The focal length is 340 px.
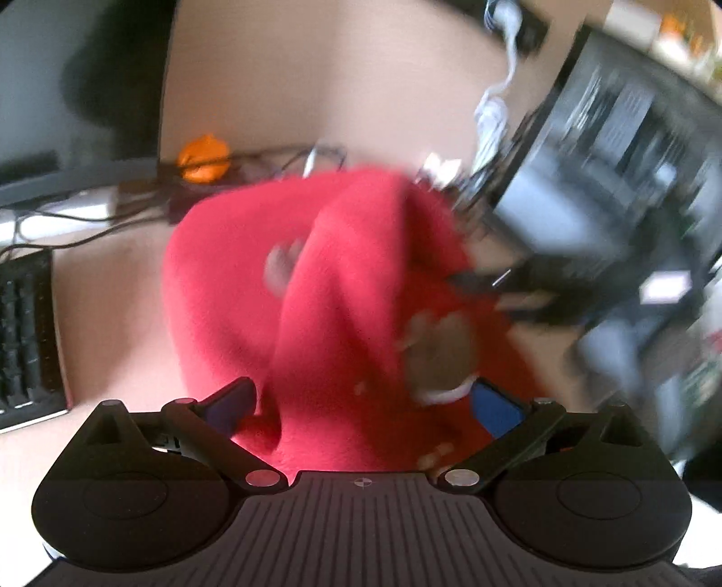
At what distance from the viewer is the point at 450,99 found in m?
0.439

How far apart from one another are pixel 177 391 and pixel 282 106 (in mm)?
327

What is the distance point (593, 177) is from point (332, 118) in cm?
38.4

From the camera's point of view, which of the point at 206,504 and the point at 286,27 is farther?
the point at 286,27

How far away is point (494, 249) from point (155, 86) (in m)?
0.513

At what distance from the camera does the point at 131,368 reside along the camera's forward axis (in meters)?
0.196

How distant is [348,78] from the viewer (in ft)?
1.165

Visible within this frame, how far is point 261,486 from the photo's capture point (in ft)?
0.186

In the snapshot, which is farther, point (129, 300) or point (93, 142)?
point (129, 300)

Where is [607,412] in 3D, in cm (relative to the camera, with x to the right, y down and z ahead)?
(7.0, 3.3, 7.4)

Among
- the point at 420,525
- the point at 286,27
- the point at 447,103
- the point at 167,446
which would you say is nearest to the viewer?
the point at 420,525

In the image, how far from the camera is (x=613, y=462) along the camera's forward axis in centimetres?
5.1

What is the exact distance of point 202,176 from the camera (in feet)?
1.022

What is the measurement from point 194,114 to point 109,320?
9.41 inches

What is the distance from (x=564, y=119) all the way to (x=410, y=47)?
0.260 metres

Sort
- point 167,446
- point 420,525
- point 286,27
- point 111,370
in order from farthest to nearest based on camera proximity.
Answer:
point 286,27, point 111,370, point 167,446, point 420,525

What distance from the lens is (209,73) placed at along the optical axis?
0.895 feet

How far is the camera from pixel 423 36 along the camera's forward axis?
339mm

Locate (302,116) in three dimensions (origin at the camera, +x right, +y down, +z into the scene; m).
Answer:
(-0.075, -0.225, 0.369)

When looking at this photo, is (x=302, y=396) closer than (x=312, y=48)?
Yes

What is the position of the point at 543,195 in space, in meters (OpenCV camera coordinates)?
(0.289, -0.165, 0.469)

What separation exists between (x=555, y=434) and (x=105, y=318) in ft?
0.958

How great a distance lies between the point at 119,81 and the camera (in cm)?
14.2
